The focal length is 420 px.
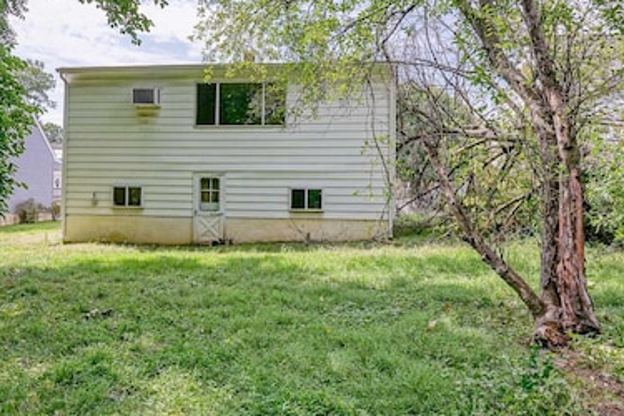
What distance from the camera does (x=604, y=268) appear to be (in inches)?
277

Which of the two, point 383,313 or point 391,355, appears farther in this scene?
point 383,313

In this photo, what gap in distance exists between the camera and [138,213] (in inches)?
413

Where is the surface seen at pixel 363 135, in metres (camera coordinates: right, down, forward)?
(1.18, -1.81, 10.52)

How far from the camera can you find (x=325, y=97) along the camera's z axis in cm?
614

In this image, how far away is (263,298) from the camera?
531 centimetres

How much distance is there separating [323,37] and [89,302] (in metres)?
4.43

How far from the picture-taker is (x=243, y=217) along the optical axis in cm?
1060

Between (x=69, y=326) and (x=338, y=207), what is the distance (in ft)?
24.1

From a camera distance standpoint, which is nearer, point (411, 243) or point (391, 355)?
point (391, 355)

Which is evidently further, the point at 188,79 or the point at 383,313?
the point at 188,79

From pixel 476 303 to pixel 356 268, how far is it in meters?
2.25

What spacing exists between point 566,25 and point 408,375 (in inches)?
135

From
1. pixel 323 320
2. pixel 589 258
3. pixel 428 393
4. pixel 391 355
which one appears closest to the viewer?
pixel 428 393

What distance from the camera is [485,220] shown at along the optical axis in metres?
4.86

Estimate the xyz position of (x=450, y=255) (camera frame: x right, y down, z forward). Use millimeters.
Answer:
(2477, 852, 8300)

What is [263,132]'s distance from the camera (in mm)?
10458

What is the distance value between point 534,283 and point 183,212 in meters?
7.73

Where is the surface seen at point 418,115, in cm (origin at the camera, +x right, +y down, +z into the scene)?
(101, -92, 428)

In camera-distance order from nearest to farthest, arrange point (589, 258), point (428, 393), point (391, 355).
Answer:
1. point (428, 393)
2. point (391, 355)
3. point (589, 258)

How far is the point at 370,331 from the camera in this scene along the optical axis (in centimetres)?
422

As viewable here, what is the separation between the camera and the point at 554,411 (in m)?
2.78

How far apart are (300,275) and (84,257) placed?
14.9 feet
